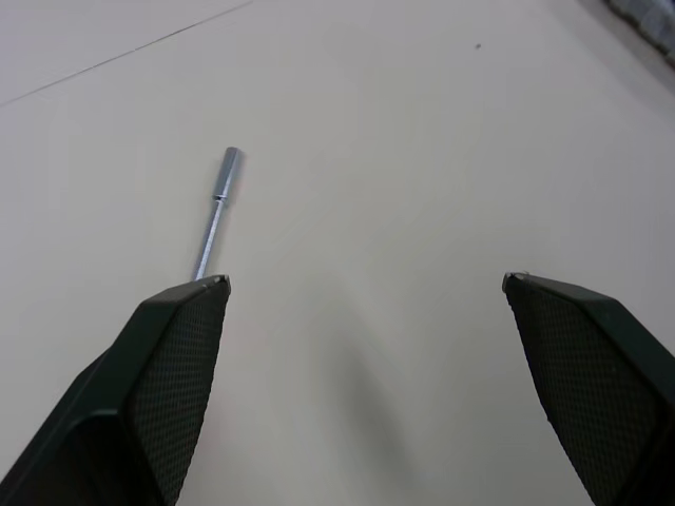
Looking at this photo, what's the depth of the point at (505,292)?
4.0 inches
How far would I have to move to get from the point at (611,313) to the point at (171,409) in a straight line?
2.9 inches
Which of the two, the point at (611,313) or the point at (242,156), is further from the camera?
the point at (242,156)
Find the distance between the point at (604,458) and the point at (242,156).
8.0 inches
Could you estimate how far the point at (189,328) is from the camera?
3.0 inches
Could you tell me how far apart the point at (129,44) and the point at (505,292) really are?
11.5 inches
The point at (129,44) or the point at (604,458): which one is farther away from the camera?
the point at (129,44)
camera to the point at (171,409) distance pls
2.6 inches
